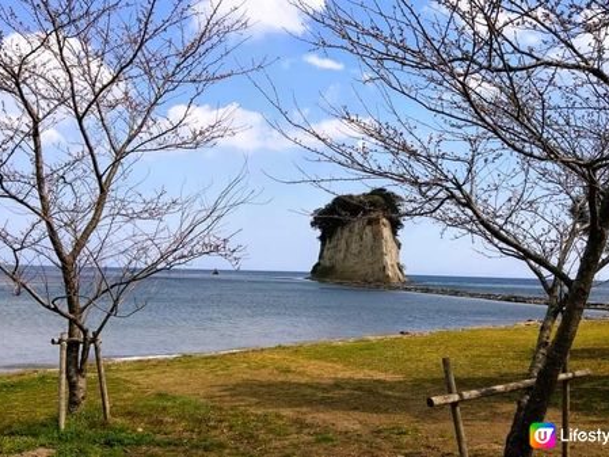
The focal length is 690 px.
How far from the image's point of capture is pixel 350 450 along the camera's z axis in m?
7.06

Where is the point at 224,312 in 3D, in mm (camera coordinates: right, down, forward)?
(-5086, 5349, 44100)

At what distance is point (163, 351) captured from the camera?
2254 cm

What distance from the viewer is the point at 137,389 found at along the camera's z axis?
1168cm

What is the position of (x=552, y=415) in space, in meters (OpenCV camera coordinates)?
(3.18, 2.40, 8.82)

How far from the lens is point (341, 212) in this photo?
600 cm

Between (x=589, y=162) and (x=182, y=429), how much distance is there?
587 centimetres

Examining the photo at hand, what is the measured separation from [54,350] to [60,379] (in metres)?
17.3

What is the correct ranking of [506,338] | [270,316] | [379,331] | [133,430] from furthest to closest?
[270,316], [379,331], [506,338], [133,430]

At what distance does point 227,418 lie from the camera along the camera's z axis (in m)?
8.80

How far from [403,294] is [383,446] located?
232 feet

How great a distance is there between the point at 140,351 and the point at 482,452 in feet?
56.4

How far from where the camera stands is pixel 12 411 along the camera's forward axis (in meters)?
9.79

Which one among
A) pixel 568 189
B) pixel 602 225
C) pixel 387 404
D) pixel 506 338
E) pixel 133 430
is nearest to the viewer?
pixel 602 225

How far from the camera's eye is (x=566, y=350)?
5182mm

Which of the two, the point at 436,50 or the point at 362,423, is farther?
the point at 362,423

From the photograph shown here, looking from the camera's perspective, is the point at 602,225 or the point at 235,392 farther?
the point at 235,392

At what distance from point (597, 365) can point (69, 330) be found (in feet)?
35.5

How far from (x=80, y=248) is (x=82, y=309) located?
668 mm

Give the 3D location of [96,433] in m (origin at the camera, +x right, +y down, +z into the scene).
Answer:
(-2.18, 2.15, 7.31)

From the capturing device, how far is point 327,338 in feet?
93.1

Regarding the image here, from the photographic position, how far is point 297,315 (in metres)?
42.9

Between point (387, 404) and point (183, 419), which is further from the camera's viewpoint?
point (387, 404)
